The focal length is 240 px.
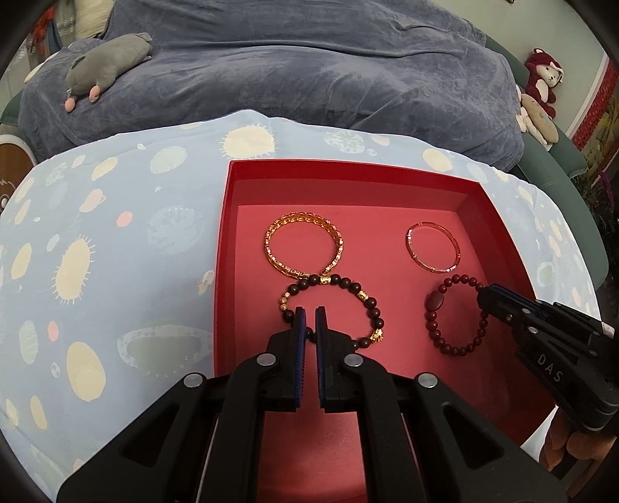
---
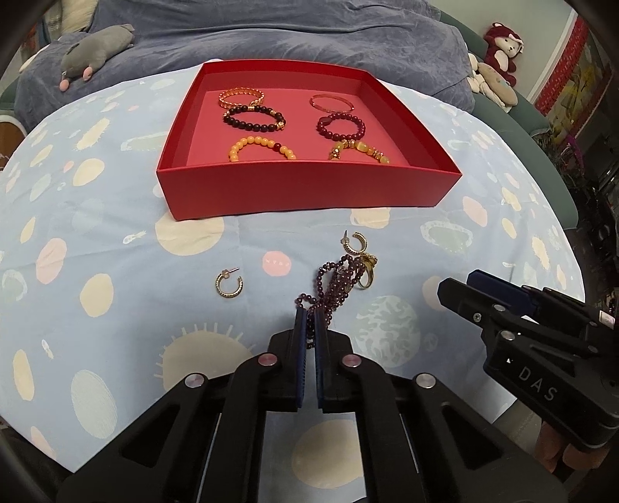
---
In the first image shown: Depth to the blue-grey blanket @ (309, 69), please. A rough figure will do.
~55 cm
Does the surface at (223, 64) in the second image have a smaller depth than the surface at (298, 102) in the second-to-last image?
yes
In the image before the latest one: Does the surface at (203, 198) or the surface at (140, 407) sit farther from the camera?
the surface at (203, 198)
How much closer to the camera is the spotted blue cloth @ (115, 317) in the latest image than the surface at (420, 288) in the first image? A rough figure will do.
6 cm
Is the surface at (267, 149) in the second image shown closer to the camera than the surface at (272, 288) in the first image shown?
no
